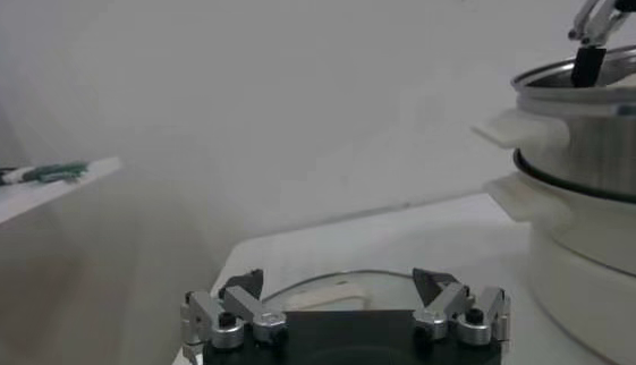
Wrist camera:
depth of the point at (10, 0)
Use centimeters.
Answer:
58.5 centimeters
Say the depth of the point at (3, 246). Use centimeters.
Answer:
70.2 centimeters
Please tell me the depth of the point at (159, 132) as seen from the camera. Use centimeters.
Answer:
64.2 centimeters
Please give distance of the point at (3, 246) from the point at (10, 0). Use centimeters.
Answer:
43.8 centimeters
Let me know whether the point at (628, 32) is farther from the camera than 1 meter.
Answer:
no
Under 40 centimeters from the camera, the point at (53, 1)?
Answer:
no
